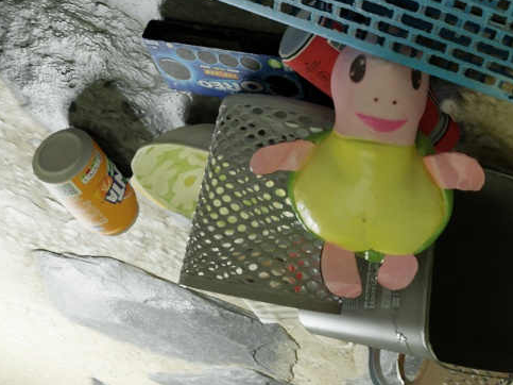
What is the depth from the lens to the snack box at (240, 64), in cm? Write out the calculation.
Edge pixels: (154, 62), (310, 84)
Physical size parallel to the image plane: about 14.9 cm
Size in the image = sqrt((310 - 154)^2 + (84 - 62)^2) = 158 px
Focal length: about 970 px
Depth = focal length * physical size / size in the image = 970 * 14.9 / 158 = 91.5 cm
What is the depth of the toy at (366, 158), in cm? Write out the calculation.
Edge pixels: (354, 48), (343, 298)
Physical size parallel to the image plane: about 20.8 cm
Size in the image = sqrt((354 - 343)^2 + (298 - 48)^2) = 250 px
Depth = focal length * physical size / size in the image = 970 * 20.8 / 250 = 80.7 cm
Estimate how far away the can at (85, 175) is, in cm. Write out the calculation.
Edge pixels: (47, 137), (126, 230)
Physical size parallel to the image plane: about 15.0 cm
Size in the image = sqrt((126 - 47)^2 + (230 - 137)^2) = 122 px
Depth = focal length * physical size / size in the image = 970 * 15.0 / 122 = 119.3 cm
